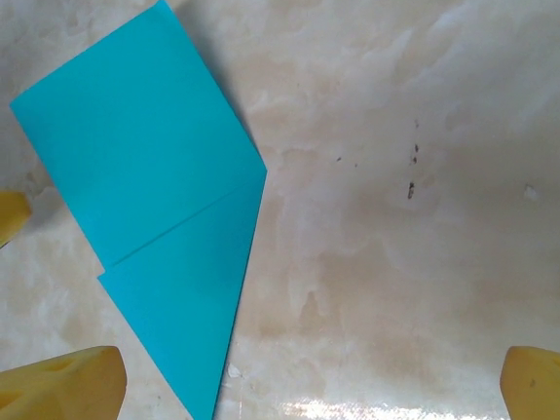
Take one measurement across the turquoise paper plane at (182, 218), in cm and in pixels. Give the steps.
Physical size ≈ 9.3 cm
Opposite edges: (104, 266), (265, 168)
Size in pixels = √((265 − 104)² + (266 − 168)²) = 188 px
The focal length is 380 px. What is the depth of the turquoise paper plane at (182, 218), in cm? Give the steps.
Distance from the camera = focal length × physical size ÷ size in pixels = 380 × 9.3 ÷ 188 = 18.8 cm
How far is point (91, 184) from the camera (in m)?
0.188
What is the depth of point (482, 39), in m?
0.135
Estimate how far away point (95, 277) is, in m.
0.242
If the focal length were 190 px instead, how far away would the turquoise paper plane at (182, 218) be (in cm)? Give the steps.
Distance from the camera = focal length × physical size ÷ size in pixels = 190 × 9.3 ÷ 188 = 9.4 cm
